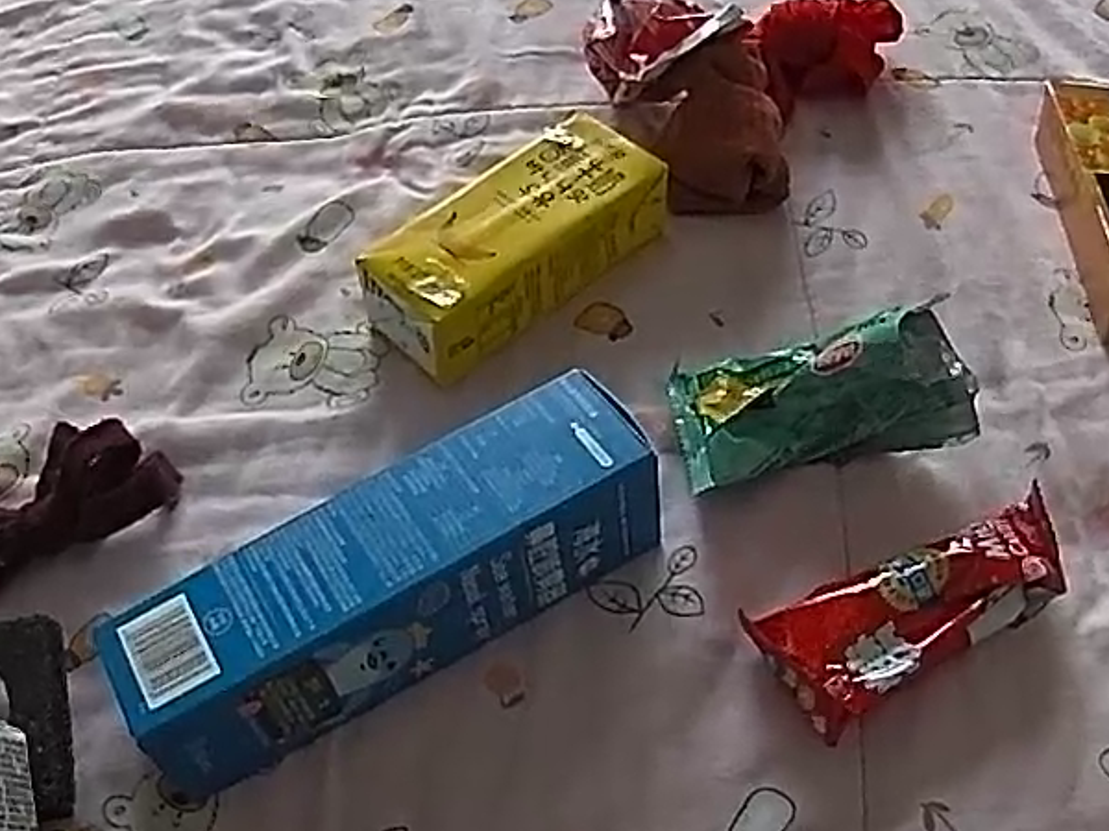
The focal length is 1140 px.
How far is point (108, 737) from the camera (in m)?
0.364
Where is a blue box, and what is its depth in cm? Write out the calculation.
Location: (377, 577)
Edges: (124, 725), (651, 445)
Apparent size = sqrt((651 - 124)**2 + (725 - 445)**2) = 597 px
Physical size ~ 17.6 cm
Depth = focal length * physical size / apparent size = 1140 * 17.6 / 597 = 33.6 cm
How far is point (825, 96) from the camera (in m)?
0.473
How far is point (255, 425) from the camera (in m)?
0.421
